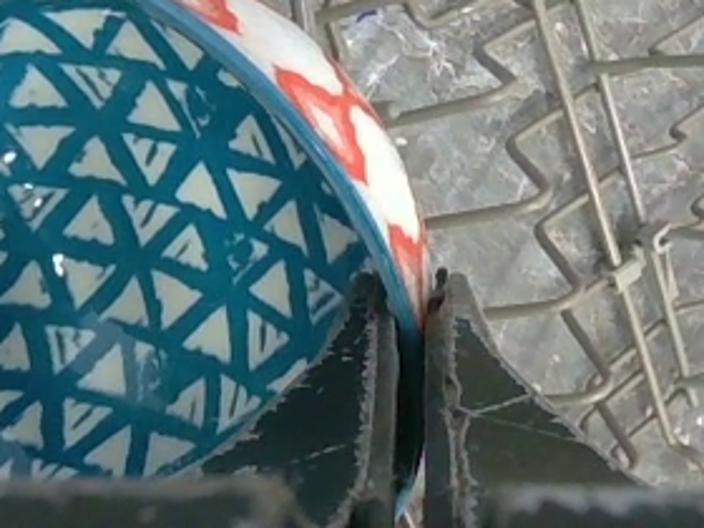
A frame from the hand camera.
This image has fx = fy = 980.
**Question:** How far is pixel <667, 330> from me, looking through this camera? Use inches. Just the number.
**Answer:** 13.4

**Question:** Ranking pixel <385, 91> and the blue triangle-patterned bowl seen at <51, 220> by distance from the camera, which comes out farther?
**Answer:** pixel <385, 91>

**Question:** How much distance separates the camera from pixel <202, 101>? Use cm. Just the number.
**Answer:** 17.0

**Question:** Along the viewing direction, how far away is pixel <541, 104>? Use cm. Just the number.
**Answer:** 29.3

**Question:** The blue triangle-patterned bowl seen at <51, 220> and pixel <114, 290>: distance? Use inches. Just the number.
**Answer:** 0.7

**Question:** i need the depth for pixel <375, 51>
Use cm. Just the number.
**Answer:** 25.7

